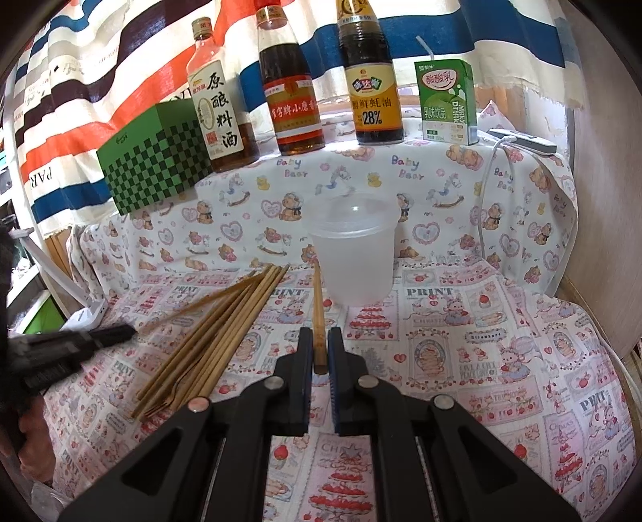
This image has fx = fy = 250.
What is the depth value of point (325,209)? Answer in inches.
About 10.4 inches from the camera.
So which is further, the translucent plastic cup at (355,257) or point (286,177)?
That would be point (286,177).
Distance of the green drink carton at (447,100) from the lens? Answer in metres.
Around 0.201 metres.
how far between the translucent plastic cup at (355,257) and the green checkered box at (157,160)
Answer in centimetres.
Close to 28.4 centimetres.
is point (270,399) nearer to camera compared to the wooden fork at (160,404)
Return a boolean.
true
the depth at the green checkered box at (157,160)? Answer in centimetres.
About 25.0 centimetres.
